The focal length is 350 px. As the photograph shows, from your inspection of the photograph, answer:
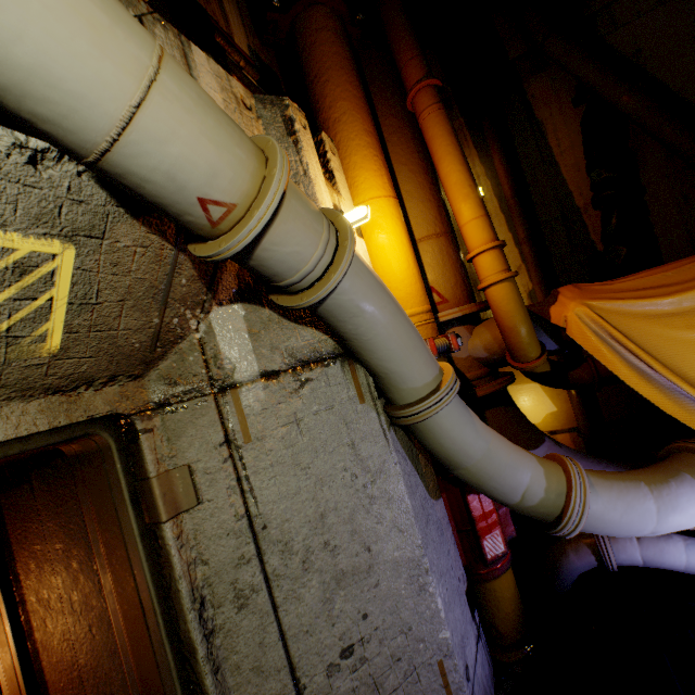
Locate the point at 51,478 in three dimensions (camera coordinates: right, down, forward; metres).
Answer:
(-1.52, 0.67, 1.79)

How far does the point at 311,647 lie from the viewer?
1.64m

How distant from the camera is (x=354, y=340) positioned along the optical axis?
1.72m

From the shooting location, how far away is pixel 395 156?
3.38 meters

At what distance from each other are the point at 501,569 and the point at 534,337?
180 cm

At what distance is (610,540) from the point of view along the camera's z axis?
2.59 metres

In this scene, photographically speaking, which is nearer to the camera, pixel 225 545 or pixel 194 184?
pixel 194 184

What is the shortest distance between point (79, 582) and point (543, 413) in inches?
175

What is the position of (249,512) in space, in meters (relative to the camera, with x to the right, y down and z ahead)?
(-0.46, 0.77, 1.62)

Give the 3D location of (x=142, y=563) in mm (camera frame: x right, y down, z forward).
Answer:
(-846, 890, 1436)

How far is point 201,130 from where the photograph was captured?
0.91 metres

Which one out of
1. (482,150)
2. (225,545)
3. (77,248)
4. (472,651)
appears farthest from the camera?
(482,150)

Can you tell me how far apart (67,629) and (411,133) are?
446cm

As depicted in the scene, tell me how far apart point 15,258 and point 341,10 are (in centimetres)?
327

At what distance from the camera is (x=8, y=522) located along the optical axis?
6.71ft

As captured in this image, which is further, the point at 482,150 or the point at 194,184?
the point at 482,150

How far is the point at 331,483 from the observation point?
71.5 inches

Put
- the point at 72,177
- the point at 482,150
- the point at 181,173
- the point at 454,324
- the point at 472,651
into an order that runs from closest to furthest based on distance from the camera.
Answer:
the point at 181,173
the point at 72,177
the point at 472,651
the point at 454,324
the point at 482,150

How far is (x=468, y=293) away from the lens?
340 cm

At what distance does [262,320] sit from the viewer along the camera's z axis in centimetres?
180

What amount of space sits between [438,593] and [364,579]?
0.51m

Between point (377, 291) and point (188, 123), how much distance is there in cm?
97

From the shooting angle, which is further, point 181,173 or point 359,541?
point 359,541
